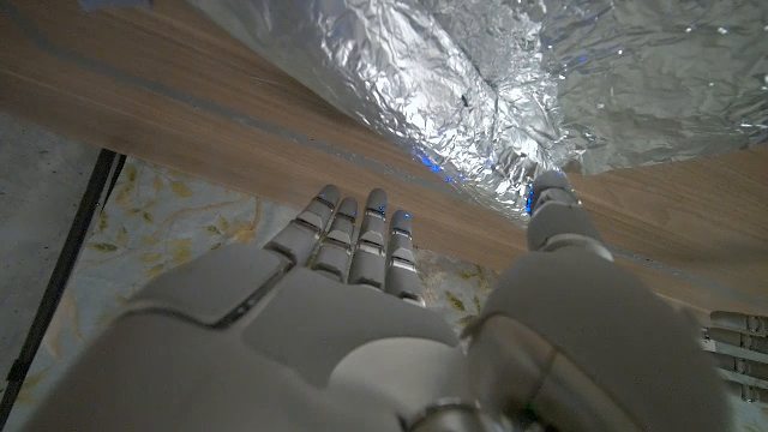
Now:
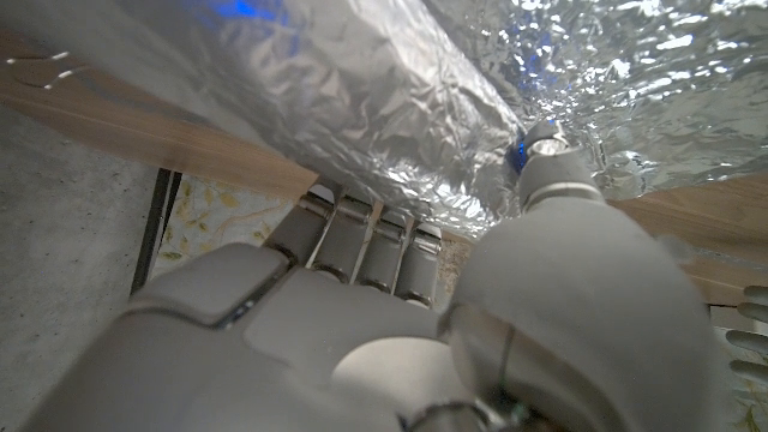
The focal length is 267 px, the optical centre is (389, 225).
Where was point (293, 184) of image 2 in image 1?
[260, 176]
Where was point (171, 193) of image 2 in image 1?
[112, 178]
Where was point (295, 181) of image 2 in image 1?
[265, 174]
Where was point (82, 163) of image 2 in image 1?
[0, 134]
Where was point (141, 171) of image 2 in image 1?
[76, 151]
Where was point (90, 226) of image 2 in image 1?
[1, 208]
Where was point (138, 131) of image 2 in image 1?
[82, 96]
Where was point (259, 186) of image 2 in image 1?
[220, 175]
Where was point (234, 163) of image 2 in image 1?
[194, 144]
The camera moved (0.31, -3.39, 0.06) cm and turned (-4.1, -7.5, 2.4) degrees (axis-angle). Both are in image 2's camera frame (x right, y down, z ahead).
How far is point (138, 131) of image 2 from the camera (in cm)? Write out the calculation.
Same point in image 1: (82, 96)
Lens distortion: small, but non-square pixels can throw off triangulation
Estimated depth ≈ 32.8 cm
